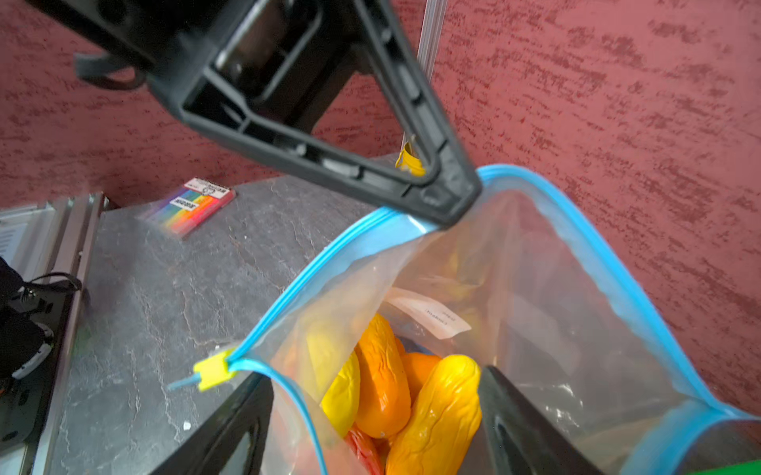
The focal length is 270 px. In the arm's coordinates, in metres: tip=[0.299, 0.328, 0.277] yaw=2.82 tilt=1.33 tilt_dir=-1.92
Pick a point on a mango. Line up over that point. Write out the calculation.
Mango: pixel (440, 407)
Where the gripper would land: below the picture
Gap right in the picture ≈ 0.061 m
Gap up in the picture ≈ 0.034 m
Picture right, in the arm's axes = (cos(yaw), sin(yaw)) = (cos(2.82), sin(2.82)) = (-0.949, 0.316)
Picture up, in the arm's axes = (-sin(yaw), cos(yaw)) = (-0.316, -0.949)
Move = gap right × picture right + gap up × picture up = 0.061 × (-0.949, 0.316) + 0.034 × (-0.316, -0.949) = (-0.069, -0.013) m
Goal = tip + move = (0.299, 0.328) + (-0.069, -0.013) = (0.230, 0.315) m
Length of the move = √((-0.069)² + (-0.013)²) = 0.070 m
Already lined up (within 0.02 m)? 0.070 ≥ 0.02, so no
